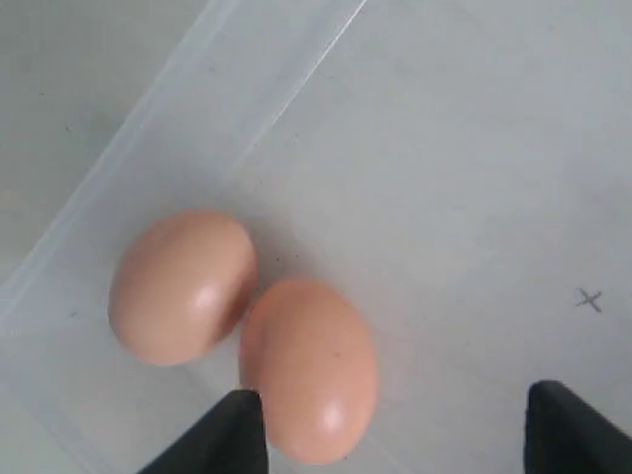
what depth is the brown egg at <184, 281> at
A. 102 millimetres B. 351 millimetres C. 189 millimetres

C

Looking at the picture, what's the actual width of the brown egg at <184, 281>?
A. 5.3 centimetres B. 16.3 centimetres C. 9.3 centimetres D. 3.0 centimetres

A

